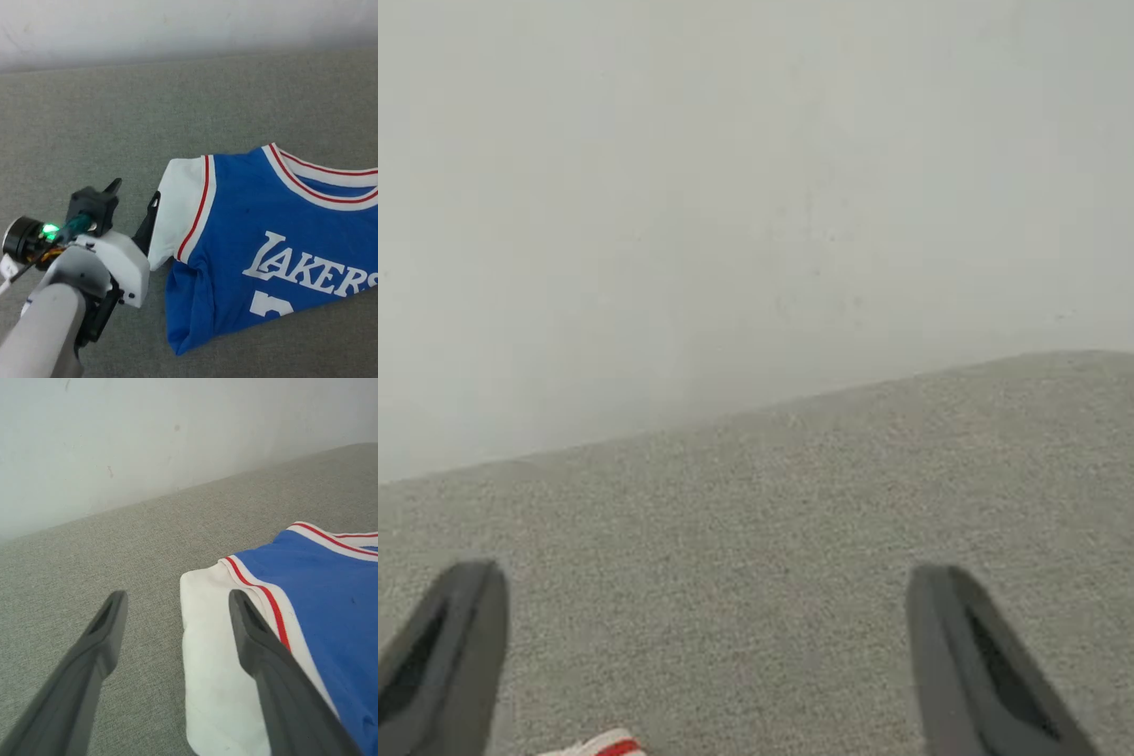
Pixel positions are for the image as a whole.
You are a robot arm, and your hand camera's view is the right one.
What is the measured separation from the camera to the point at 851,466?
0.41 metres

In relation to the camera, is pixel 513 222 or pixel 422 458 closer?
pixel 513 222

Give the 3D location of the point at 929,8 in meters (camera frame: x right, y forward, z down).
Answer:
(0.080, 0.509, -0.172)

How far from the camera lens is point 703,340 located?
0.57m

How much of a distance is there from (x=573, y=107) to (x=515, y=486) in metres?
0.18

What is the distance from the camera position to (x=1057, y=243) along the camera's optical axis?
58.1 centimetres

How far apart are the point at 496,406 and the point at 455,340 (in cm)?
4.4

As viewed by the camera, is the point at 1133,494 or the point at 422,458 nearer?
the point at 1133,494

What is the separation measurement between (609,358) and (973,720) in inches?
19.19

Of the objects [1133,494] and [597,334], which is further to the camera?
[597,334]

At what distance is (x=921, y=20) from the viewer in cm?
51.1

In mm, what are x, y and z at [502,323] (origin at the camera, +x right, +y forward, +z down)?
(-132, 541, -27)

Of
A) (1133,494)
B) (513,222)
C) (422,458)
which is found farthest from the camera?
(422,458)

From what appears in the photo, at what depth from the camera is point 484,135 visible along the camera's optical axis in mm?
496

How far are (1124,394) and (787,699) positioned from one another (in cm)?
23.9

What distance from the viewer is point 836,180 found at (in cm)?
54.0

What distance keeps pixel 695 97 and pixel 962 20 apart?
131mm

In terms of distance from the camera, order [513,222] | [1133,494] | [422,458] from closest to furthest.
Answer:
1. [1133,494]
2. [513,222]
3. [422,458]

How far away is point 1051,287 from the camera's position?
0.59 m

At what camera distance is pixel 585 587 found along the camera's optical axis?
35.0 cm

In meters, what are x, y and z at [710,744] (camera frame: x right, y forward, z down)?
(-0.013, 0.280, 0.100)

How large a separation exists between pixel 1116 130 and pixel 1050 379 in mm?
155

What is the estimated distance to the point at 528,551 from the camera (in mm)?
375
